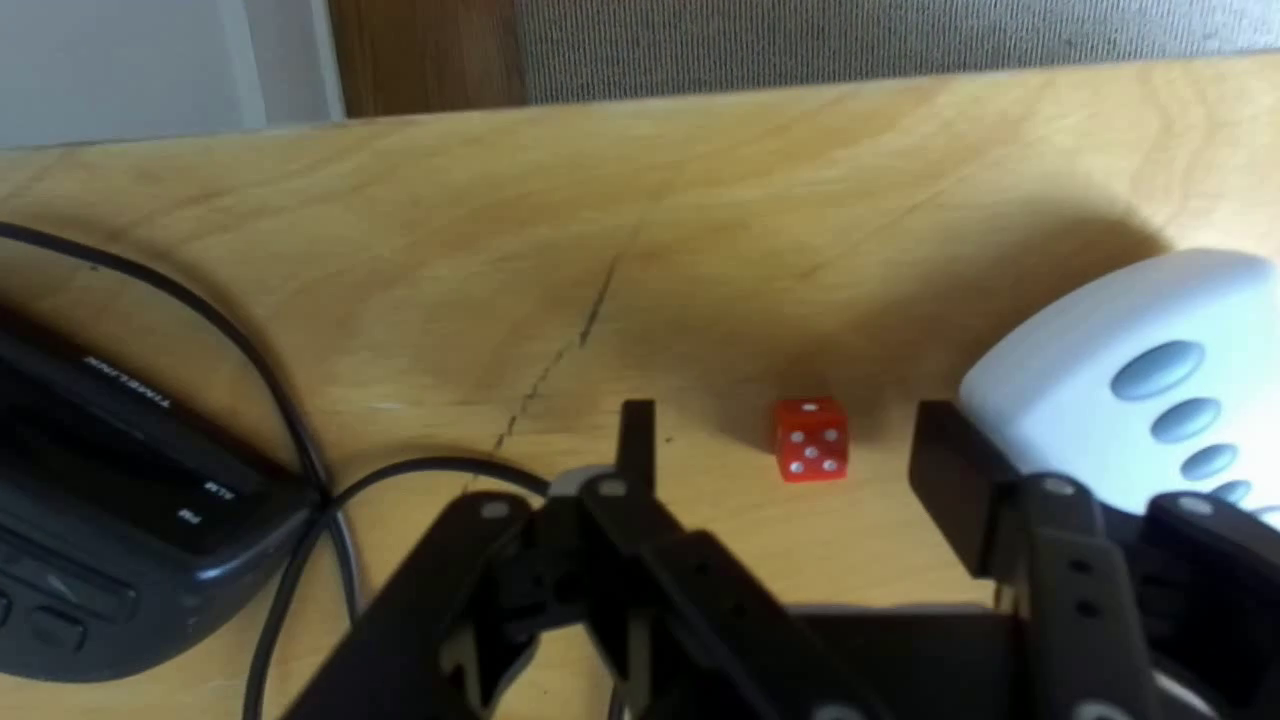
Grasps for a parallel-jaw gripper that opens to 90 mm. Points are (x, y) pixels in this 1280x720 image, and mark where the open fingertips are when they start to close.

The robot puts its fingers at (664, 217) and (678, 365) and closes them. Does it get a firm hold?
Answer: No

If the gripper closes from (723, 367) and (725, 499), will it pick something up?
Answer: No

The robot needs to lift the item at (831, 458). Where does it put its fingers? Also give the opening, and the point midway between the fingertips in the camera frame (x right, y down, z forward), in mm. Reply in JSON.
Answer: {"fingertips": [[729, 435], [882, 426]], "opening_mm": 36, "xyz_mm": [38, 16, 175]}

